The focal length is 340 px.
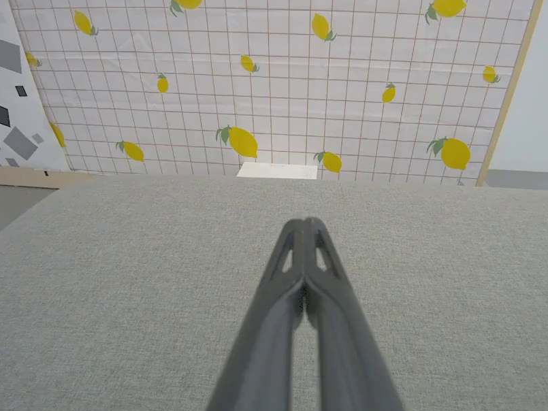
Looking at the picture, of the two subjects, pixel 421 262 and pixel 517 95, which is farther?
pixel 517 95

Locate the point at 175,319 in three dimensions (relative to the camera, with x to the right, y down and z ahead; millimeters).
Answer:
(-74, 84, 251)

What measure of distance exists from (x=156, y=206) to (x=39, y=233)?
122 mm

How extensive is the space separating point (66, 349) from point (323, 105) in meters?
0.808

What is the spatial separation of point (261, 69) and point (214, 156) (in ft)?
0.972

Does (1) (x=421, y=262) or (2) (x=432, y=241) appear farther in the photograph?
(2) (x=432, y=241)

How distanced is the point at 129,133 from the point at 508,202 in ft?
3.228

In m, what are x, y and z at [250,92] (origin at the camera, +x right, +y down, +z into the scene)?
(-0.064, -0.305, 0.908)

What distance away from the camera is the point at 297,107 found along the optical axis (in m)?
0.911

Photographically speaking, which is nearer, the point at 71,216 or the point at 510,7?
the point at 71,216

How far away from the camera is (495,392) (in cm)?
19.1

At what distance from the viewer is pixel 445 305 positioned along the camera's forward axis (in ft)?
0.822

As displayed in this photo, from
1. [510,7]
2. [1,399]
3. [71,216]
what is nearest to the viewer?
[1,399]

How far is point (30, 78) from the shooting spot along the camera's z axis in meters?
0.971

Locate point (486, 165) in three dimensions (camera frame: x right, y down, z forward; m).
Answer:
(0.598, -0.114, 0.913)

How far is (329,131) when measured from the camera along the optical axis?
0.934m

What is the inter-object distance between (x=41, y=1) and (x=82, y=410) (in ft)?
3.407

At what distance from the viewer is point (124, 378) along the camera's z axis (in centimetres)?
21.4

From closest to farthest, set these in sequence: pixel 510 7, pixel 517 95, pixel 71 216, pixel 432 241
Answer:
pixel 432 241 → pixel 71 216 → pixel 510 7 → pixel 517 95

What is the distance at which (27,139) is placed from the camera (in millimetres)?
1087

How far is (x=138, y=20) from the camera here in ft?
2.790

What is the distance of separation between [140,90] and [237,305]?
0.871m

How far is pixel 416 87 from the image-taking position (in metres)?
0.838
